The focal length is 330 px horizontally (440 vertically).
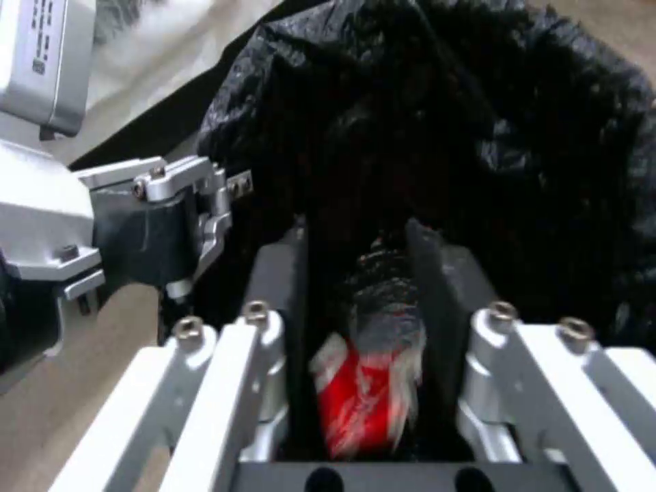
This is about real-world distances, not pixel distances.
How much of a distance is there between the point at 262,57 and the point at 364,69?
0.069m

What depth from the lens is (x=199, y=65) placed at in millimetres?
503

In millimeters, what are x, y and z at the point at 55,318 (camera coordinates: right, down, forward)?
(-102, 20, 123)

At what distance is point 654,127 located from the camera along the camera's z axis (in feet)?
0.494

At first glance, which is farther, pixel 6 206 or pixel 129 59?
pixel 129 59

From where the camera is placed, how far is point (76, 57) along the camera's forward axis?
0.131m

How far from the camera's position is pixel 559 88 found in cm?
17.9

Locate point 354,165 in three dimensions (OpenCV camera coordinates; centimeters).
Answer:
(2.0, -4.9, 26.0)

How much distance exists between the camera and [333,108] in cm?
23.9

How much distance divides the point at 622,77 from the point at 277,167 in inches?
7.65

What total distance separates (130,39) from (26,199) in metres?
0.383

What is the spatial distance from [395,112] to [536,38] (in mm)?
92

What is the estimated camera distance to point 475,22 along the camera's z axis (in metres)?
0.197

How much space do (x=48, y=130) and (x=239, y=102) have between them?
0.100 meters

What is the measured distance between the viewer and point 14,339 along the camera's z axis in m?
0.111

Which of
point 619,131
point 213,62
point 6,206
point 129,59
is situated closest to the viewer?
point 6,206

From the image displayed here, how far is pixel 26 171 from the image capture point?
11.8 cm

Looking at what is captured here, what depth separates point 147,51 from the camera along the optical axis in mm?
435

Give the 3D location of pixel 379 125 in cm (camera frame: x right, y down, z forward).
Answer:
(3.8, -6.9, 24.8)

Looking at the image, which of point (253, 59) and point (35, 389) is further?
point (35, 389)

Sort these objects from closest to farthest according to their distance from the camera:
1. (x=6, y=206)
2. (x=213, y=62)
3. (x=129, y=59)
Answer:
(x=6, y=206) < (x=129, y=59) < (x=213, y=62)

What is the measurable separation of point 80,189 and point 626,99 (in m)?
0.247

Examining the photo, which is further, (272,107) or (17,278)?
(272,107)
